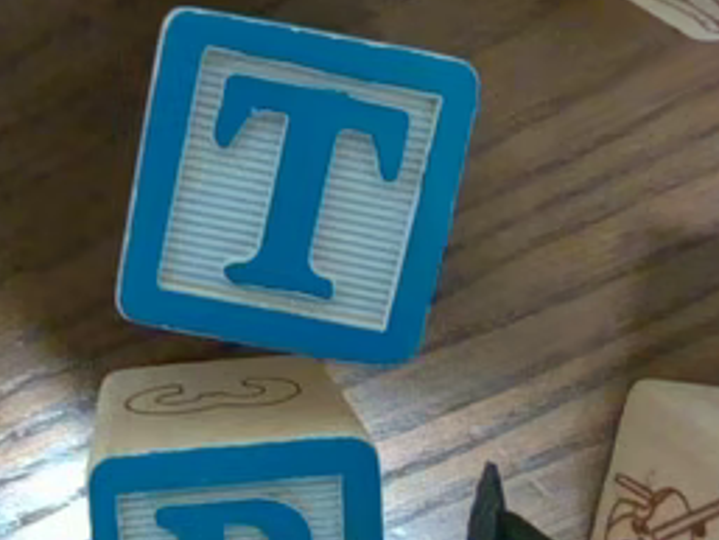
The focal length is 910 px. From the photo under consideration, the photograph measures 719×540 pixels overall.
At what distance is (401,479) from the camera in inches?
4.95

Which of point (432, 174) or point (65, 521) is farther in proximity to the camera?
point (65, 521)

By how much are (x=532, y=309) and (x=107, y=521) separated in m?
0.06

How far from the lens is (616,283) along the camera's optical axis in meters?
0.13

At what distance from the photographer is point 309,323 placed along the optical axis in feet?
0.29

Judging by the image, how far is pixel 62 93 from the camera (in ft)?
0.35

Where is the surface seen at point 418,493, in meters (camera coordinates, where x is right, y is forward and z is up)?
(0.007, 0.127, -0.030)

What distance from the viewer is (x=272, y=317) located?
3.40 inches

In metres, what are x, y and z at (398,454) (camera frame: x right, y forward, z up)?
(0.005, 0.125, -0.025)

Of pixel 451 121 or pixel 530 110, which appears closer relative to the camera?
pixel 451 121

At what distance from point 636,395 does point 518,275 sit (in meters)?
0.02

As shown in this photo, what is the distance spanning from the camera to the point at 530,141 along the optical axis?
0.396 ft

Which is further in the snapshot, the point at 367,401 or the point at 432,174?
the point at 367,401

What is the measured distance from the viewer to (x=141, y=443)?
8.9cm

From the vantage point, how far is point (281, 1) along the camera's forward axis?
0.11 metres

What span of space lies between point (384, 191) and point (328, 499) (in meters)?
0.03

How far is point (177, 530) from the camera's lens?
8.9 centimetres

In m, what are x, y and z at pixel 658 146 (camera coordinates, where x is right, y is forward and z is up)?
(0.037, 0.125, 0.016)

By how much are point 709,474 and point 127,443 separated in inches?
2.59

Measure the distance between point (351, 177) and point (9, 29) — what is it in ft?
0.16
